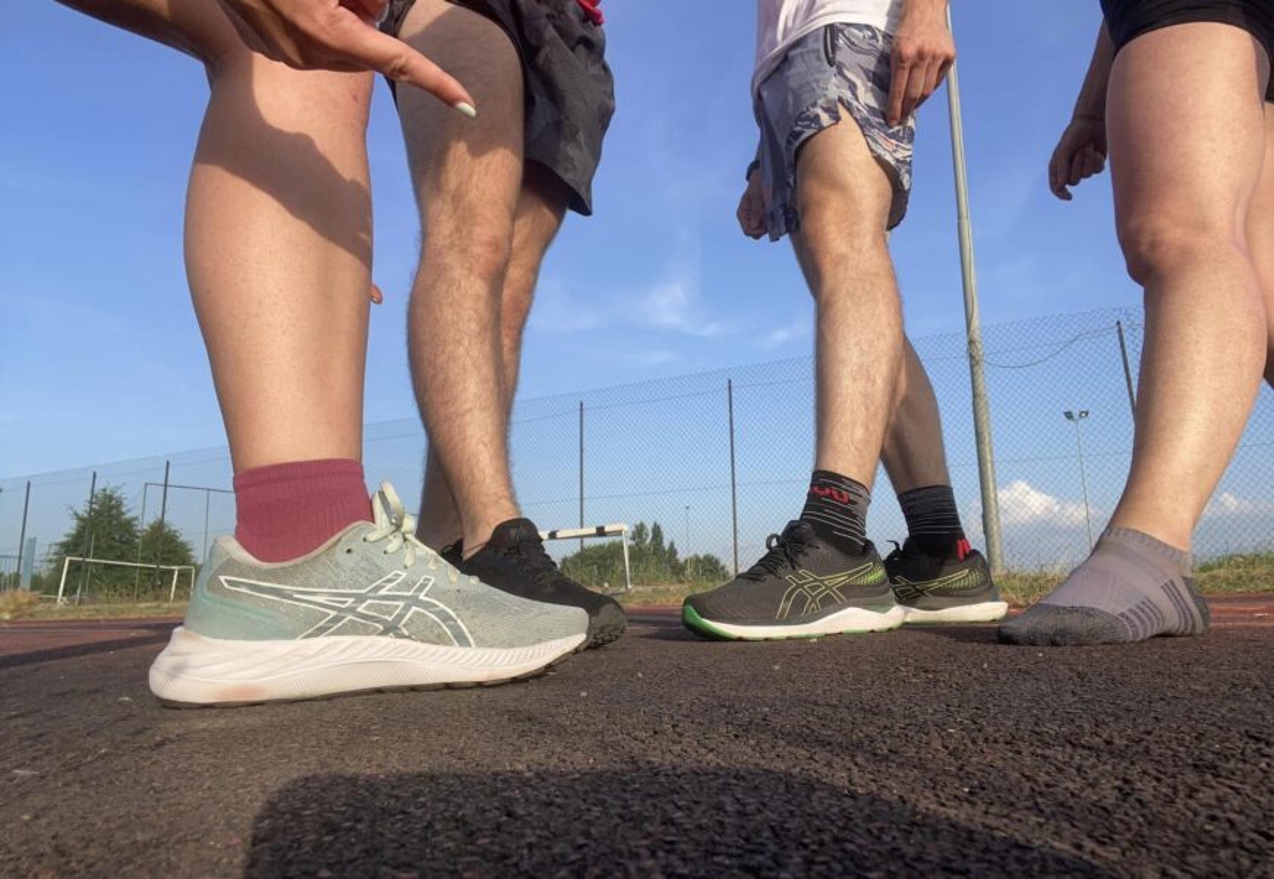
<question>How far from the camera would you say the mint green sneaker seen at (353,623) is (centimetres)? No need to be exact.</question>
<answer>roughly 83 cm</answer>
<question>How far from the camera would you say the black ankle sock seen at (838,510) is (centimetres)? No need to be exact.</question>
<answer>roughly 118 cm</answer>
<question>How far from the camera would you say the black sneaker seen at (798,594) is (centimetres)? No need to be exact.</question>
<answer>roughly 114 cm</answer>
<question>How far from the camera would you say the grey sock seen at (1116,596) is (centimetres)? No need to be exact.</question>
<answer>roughly 97 cm</answer>
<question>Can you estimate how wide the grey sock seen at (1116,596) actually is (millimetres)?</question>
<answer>roughly 95 mm</answer>
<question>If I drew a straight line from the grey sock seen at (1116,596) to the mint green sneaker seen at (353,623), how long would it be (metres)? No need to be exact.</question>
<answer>roughly 0.63 m</answer>
